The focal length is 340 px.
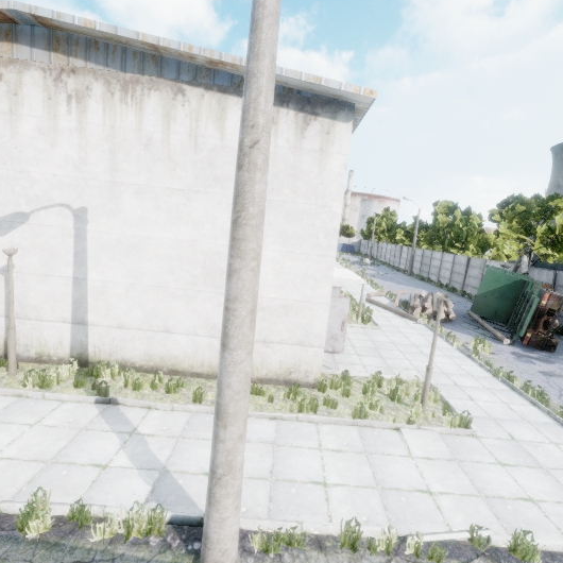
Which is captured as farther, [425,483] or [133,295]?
[133,295]

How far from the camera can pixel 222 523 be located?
14.2 feet

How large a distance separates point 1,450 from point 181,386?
3.75 m

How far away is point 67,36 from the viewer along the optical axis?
8.76m

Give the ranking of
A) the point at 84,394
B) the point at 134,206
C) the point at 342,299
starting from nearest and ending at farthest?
1. the point at 84,394
2. the point at 134,206
3. the point at 342,299

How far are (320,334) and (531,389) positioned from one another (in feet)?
24.4

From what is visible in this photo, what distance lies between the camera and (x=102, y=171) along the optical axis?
9.25 m

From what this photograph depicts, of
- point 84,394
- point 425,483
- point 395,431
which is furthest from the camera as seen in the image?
point 84,394

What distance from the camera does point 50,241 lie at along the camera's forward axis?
377 inches

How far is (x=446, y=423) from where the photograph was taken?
27.2 feet

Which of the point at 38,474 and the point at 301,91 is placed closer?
the point at 38,474

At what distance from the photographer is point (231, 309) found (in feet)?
13.0

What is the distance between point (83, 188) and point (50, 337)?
4297mm

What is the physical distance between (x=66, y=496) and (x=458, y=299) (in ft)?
101

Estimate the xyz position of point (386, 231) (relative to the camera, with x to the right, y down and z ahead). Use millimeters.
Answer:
(22340, -10683, 70999)

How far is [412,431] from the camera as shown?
26.5 feet

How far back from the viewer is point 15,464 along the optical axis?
623cm

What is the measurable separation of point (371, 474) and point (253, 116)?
6654 millimetres

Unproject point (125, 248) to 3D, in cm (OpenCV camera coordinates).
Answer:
(-423, -91, 955)

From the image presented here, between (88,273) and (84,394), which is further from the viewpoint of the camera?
(88,273)

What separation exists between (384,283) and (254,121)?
1313 inches

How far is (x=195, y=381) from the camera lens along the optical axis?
984 cm

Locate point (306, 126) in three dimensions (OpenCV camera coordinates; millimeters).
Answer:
(677, -4061, 8915)
